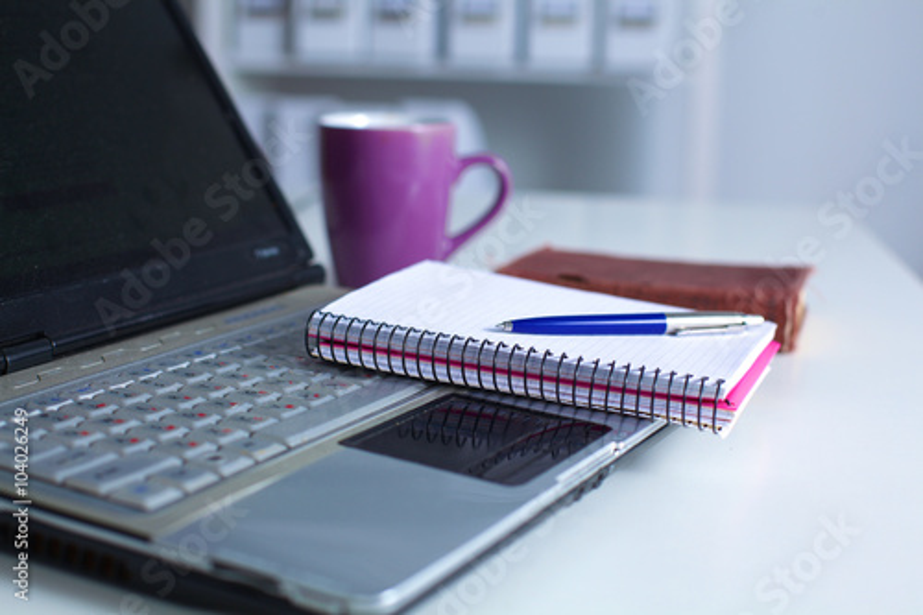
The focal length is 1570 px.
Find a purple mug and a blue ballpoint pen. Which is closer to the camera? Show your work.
Purple mug: pixel (392, 191), depth ≈ 95.3 cm
Blue ballpoint pen: pixel (632, 324), depth ≈ 75.5 cm
Depths: 75.5 < 95.3
Closer: blue ballpoint pen
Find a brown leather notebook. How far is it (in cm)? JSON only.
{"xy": [680, 285], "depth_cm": 91.1}
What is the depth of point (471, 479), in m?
0.62
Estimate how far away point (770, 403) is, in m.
0.80
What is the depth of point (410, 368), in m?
0.73
